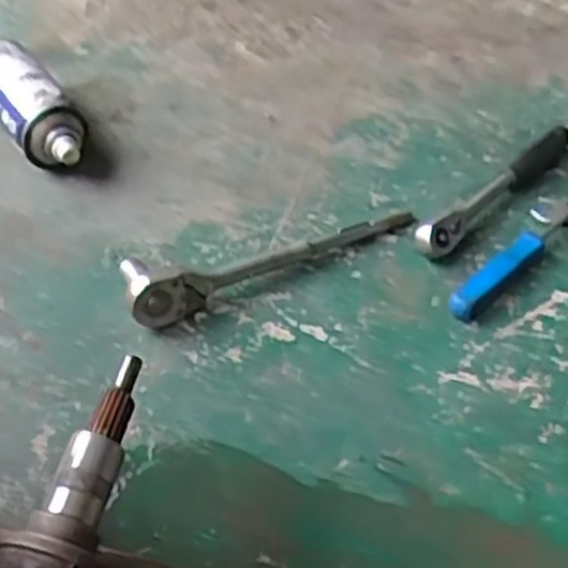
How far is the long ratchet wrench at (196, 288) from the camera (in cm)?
66.1
